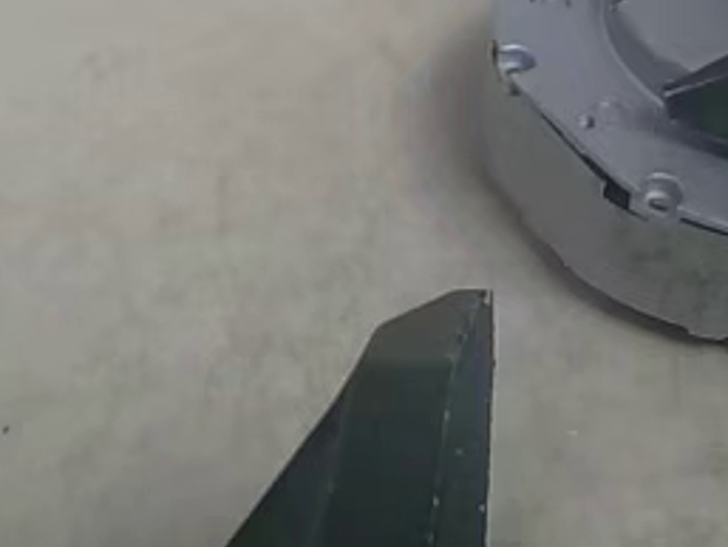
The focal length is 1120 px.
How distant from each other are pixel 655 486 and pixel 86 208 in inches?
3.77

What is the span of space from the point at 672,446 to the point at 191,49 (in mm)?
110

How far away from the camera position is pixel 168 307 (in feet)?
0.550

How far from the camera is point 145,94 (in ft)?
0.644

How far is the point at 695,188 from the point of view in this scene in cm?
15.1

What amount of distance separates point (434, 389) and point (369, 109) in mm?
122

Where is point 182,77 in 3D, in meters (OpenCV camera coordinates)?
(-0.031, -0.034, 0.200)

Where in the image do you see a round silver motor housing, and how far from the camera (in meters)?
(593, 213), 0.160 meters

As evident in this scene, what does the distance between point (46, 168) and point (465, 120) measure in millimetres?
69

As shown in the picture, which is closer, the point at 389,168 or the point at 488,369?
the point at 488,369

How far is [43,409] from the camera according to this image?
0.515 feet

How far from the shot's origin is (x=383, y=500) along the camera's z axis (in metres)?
0.071

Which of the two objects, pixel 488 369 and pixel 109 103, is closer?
pixel 488 369

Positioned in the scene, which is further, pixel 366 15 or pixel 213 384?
pixel 366 15

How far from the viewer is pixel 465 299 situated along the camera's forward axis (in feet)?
0.365

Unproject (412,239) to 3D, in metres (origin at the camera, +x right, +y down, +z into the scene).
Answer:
(0.008, -0.005, 0.177)

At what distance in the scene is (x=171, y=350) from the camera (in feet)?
0.535

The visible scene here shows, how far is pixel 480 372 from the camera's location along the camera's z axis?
10.4 centimetres
